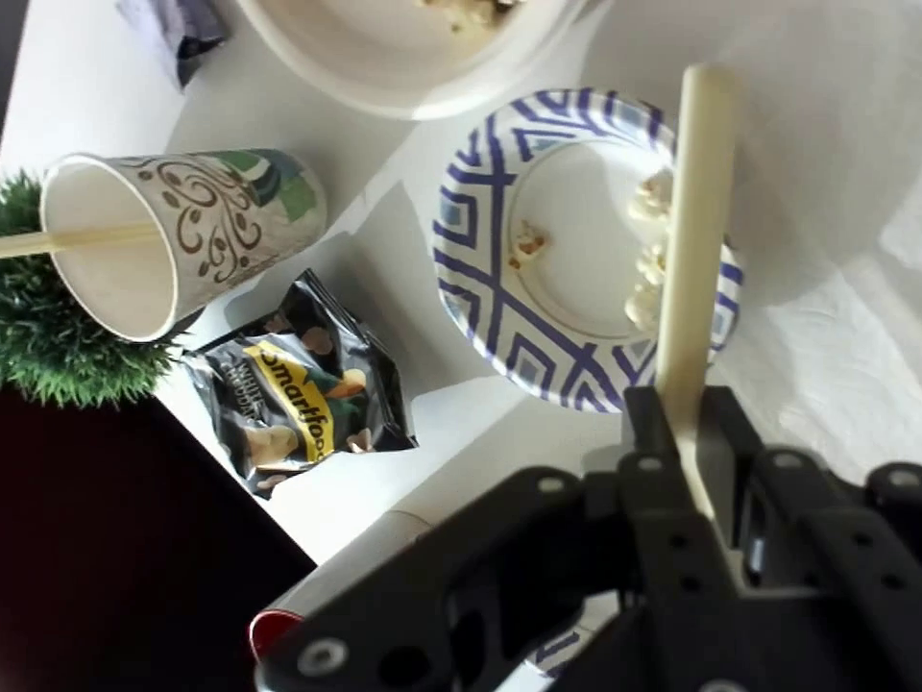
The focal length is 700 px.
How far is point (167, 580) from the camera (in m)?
0.860
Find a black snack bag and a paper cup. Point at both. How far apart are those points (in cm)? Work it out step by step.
Black snack bag: at (296, 378), depth ≈ 45.0 cm
Paper cup: at (228, 203), depth ≈ 34.7 cm
Difference across the image ≈ 9.0 cm
Depth difference = 45.0 - 34.7 = 10.3 cm
Distance = √(difference across the image² + depth difference²) = √(9.0² + 10.3²) = 13.7 cm
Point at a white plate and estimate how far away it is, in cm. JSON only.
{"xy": [373, 49], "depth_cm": 35.3}
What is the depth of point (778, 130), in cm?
28.7
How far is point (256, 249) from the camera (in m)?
0.365
